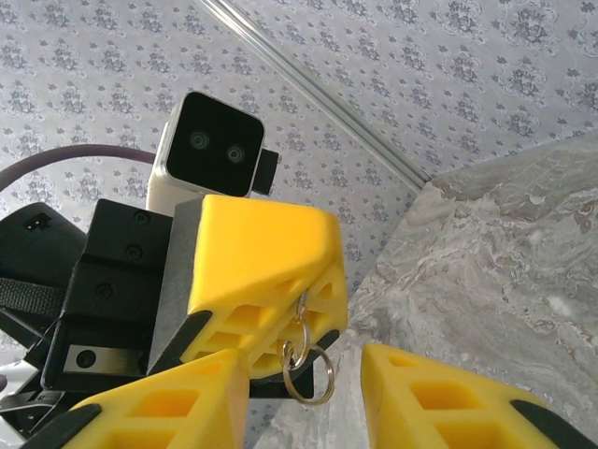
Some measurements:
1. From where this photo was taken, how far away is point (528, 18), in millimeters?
Approx. 439 mm
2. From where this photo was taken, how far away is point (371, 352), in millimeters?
Approx. 85 mm
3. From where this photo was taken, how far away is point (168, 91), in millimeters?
Approx. 736 mm
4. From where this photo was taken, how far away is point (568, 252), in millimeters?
Approx. 392 mm
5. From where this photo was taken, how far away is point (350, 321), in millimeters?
Approx. 706 mm
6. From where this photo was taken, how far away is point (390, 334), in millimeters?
Approx. 567 mm
